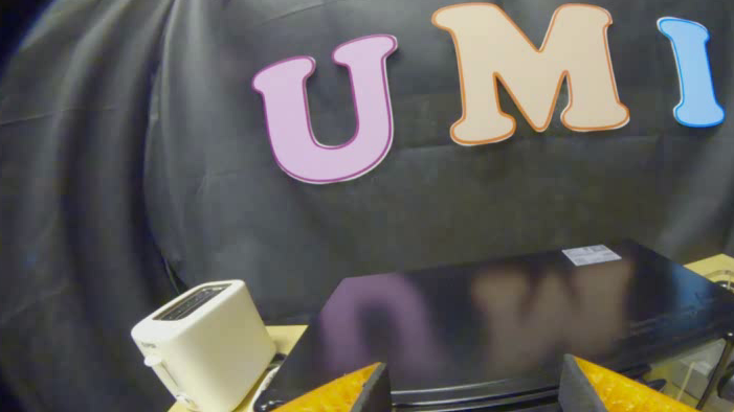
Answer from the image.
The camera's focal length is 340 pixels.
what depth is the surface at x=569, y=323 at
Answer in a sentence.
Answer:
From the viewpoint of this photo, the surface at x=569, y=323 is 6.9 in away.
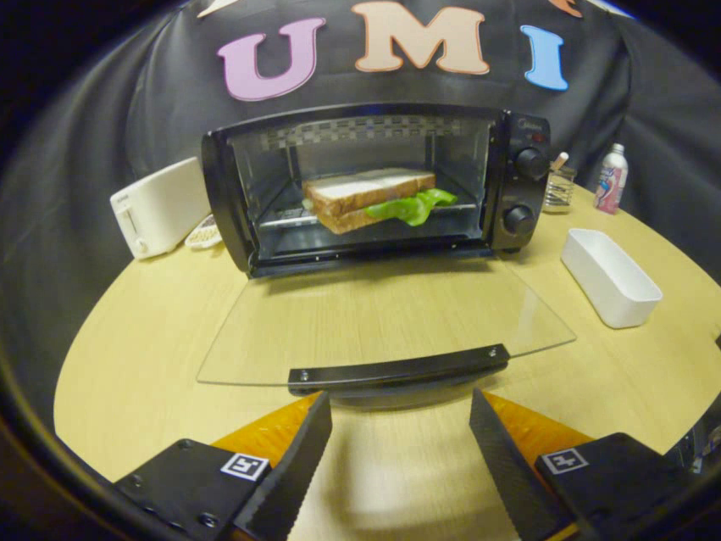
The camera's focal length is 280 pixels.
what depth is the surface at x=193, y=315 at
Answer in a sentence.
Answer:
From the viewpoint of this photo, the surface at x=193, y=315 is 11.0 in away.
